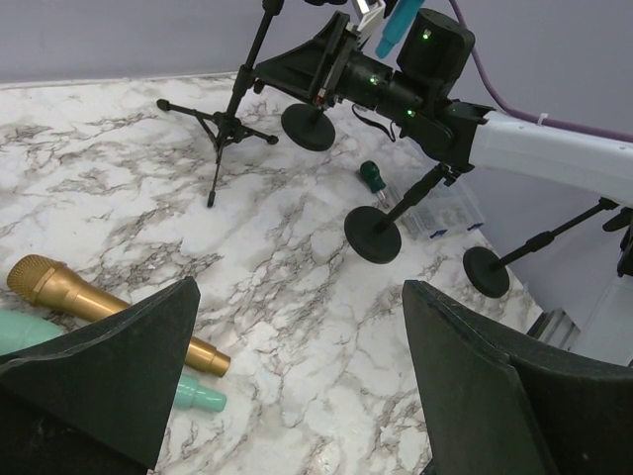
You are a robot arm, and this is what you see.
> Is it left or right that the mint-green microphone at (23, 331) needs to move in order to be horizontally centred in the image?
right
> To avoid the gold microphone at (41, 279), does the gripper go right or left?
right
